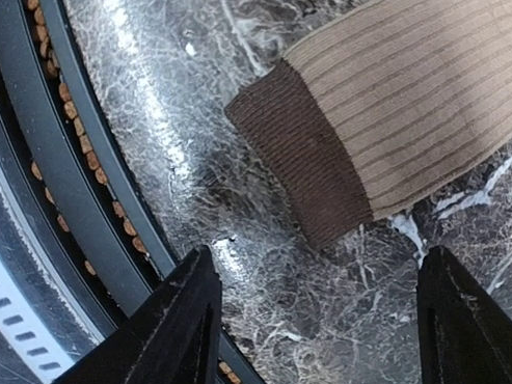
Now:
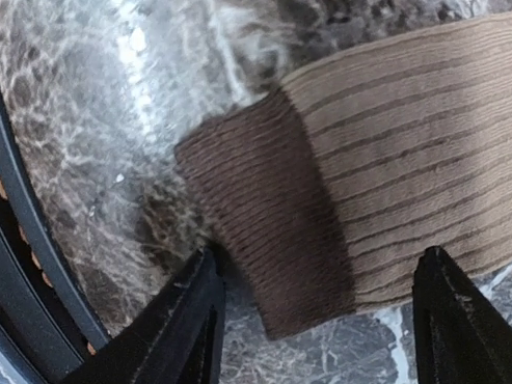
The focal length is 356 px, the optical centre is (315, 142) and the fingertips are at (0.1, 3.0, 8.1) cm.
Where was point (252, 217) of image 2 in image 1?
[282, 145]
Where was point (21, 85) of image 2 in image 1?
[113, 93]
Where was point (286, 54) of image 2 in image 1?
[282, 40]
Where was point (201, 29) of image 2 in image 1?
[228, 36]
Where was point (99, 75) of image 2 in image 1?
[168, 76]
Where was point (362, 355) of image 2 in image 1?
[394, 267]
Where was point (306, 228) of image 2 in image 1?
[318, 148]
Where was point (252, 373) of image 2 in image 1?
[308, 296]
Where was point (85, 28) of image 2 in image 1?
[154, 49]
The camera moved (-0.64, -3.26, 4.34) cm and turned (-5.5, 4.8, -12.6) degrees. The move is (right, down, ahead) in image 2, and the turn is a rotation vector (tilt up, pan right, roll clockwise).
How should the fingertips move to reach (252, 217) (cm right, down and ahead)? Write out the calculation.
Same point in image 1: (282, 145)
Lens distortion: small
Without the rotation = (282, 145) rotated by (5.5, -4.8, 12.6) degrees = (256, 100)
Disparity in y = 100 - 217 = -117 px
Pixels from centre = 100 - 142 = -42 px
Depth = (focal length × move down - pixels from centre × move ahead) / disparity = (356 × (-3.26) - (-42) × 4.34) / (-117) = (-1160.56 - (-182.28)) / (-117) = -978.28 / (-117) = 8.4 cm
Right of the camera = (x - centre x) × depth / focal length = (252 - 315) × 8.4 / 356 = -1.5 cm
Down from the camera = (y - centre y) × depth / focal length = (217 - 142) × 8.4 / 356 = 1.8 cm
From the fingertips = (right, down, depth) - fingertips = (-1.5, 1.8, 8.4) - (0.1, 3.0, 8.1) = (-1.6, -1.2, 0.3) cm
Between the fingers? maybe
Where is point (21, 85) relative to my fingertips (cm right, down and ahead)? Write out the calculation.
Same point in image 1: (113, 93)
Lens distortion: noticeable, but triangulation still works here
Without the rotation = (113, 93) rotated by (5.5, -4.8, 12.6) degrees = (87, 4)
Disparity in y = 4 - 85 = -81 px
Pixels from centre = 4 - 142 = -138 px
Depth = (focal length × move down - pixels from centre × move ahead) / disparity = (356 × (-3.26) - (-138) × 4.34) / (-81) = (-1160.56 - (-598.92)) / (-81) = -561.64 / (-81) = 6.9 cm
Right of the camera ≈ -7.6 cm
Down from the camera ≈ -1.5 cm
From the fingertips = (right, down, depth) - fingertips = (-7.6, -1.5, 6.9) - (0.1, 3.0, 8.1) = (-7.7, -4.5, -1.2) cm
Between the fingers? no
